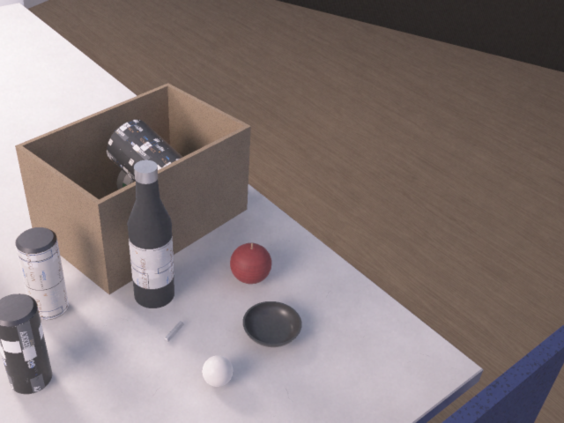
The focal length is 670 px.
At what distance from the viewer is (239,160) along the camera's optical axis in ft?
3.604

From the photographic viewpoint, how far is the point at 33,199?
3.388ft

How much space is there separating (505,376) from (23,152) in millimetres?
723

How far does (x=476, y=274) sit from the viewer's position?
7.376 feet

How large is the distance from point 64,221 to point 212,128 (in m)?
0.297

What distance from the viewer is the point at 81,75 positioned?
1541 millimetres

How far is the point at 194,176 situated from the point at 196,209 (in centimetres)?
6.6

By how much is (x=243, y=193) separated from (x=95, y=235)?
0.974 feet

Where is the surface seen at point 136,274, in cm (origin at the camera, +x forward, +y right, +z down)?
(94.9, -20.7, 9.0)

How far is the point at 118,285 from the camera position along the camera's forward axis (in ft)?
3.293

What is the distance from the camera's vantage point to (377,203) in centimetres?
252.9

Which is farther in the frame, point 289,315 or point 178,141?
point 178,141

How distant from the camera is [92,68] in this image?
157.2 cm

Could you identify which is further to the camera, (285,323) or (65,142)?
(65,142)

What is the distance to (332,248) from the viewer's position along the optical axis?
7.550ft

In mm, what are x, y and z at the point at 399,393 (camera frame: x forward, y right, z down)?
(891, 156, 242)

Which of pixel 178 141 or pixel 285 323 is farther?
pixel 178 141
